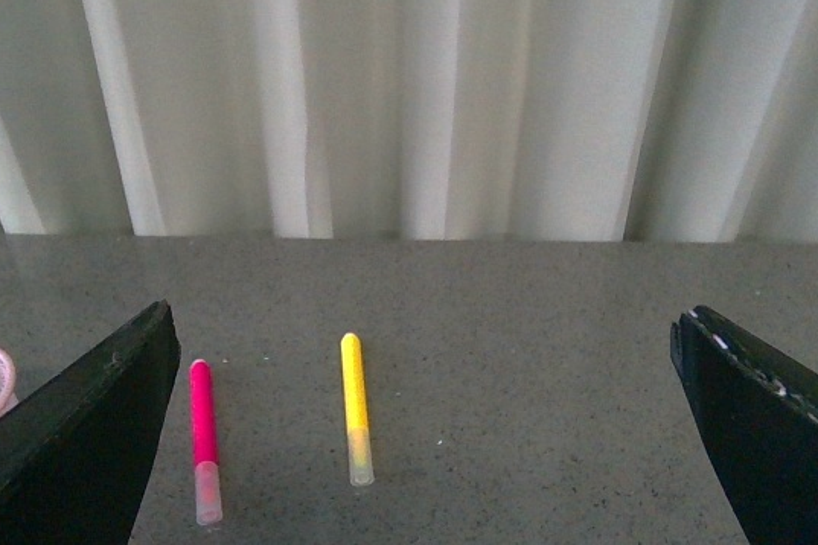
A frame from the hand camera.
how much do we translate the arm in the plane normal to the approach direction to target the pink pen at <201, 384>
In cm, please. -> Left by 13.4 cm, down by 29.2 cm
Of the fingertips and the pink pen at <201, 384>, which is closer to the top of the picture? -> The fingertips
